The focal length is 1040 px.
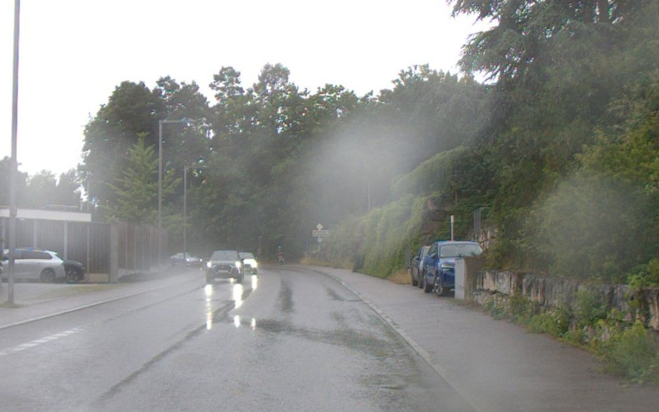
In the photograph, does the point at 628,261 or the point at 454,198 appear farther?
the point at 454,198

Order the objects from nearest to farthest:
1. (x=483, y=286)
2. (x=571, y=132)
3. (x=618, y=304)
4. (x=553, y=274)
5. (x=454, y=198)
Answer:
(x=618, y=304) → (x=553, y=274) → (x=571, y=132) → (x=483, y=286) → (x=454, y=198)

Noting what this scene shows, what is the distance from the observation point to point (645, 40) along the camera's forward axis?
24125 millimetres

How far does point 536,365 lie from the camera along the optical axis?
13943 mm

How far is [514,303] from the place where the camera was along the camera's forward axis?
21522mm

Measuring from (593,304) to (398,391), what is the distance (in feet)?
16.2

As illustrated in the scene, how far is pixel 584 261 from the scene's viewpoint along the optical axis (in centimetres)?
1814

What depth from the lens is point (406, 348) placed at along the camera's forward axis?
17.2 m

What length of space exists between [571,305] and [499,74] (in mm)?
10989

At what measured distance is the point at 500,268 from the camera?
26.9 metres

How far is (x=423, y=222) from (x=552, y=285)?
27.0 metres

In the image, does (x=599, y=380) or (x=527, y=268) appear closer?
(x=599, y=380)

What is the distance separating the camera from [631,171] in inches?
621

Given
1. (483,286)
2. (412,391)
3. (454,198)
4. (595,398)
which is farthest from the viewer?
(454,198)

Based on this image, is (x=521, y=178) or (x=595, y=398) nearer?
(x=595, y=398)

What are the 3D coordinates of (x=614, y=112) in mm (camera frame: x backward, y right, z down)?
(-22957, 6165, -1923)

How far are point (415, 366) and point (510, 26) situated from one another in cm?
1793

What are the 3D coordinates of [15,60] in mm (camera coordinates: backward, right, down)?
(-25381, -7736, -3439)

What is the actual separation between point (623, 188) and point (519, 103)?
12.5m

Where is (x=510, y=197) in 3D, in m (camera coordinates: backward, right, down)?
(-29.40, 5.06, -0.21)

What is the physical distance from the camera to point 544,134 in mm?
25852

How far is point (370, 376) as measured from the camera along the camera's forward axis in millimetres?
13296

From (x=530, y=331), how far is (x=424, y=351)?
3.35 meters
